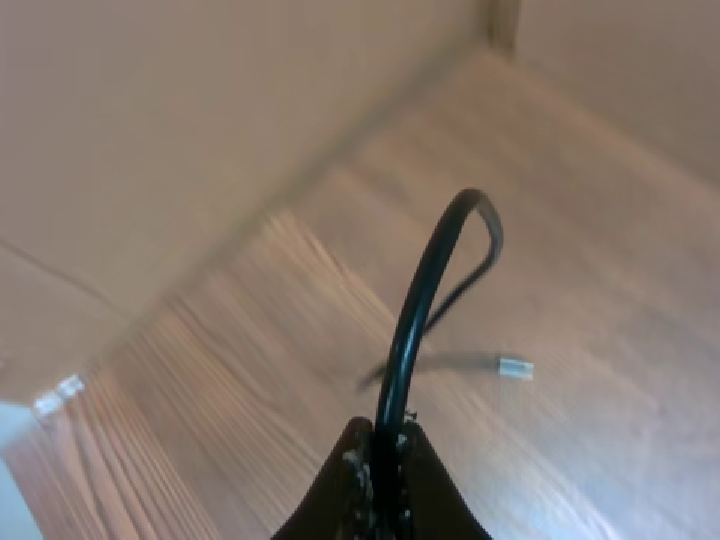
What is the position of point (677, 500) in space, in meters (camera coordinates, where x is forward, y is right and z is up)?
(0.432, 0.296, -0.215)

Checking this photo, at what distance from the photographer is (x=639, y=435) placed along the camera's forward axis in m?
0.457

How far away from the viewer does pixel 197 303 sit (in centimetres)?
59.6

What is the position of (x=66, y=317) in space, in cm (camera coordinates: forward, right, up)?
(52.8, -30.6, -4.9)

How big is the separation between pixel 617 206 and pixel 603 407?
0.234 metres

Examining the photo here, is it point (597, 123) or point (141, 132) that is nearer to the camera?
point (141, 132)

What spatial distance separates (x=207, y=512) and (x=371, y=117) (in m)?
0.501

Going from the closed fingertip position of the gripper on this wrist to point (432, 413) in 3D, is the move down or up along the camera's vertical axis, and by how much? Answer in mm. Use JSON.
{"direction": "down", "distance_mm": 114}

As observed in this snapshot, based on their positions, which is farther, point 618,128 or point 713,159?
point 618,128

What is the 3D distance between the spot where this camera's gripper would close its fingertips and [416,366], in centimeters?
43.5

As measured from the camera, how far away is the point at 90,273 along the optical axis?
1.689ft

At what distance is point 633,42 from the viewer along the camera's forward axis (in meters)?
0.505

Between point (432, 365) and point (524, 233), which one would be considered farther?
point (524, 233)

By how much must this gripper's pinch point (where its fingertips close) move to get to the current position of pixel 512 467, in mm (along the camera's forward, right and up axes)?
(372, 144, -159)

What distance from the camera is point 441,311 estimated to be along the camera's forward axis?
536 millimetres

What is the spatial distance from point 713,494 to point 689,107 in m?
0.394

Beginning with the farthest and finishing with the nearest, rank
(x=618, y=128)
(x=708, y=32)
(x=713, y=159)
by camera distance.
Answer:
1. (x=618, y=128)
2. (x=713, y=159)
3. (x=708, y=32)

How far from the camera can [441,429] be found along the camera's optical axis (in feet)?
1.613

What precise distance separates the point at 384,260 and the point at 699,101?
1.245ft

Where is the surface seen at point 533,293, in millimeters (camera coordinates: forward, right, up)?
(530, 192, -26)

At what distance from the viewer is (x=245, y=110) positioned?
50.5cm

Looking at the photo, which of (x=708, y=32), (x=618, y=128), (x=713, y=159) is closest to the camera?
(x=708, y=32)

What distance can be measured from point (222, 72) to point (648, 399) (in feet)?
1.707

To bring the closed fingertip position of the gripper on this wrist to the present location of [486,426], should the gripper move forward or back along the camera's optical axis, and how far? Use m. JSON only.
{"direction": "forward", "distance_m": 0.390}

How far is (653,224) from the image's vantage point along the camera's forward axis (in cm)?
53.7

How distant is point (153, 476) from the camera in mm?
528

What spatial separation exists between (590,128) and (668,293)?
229mm
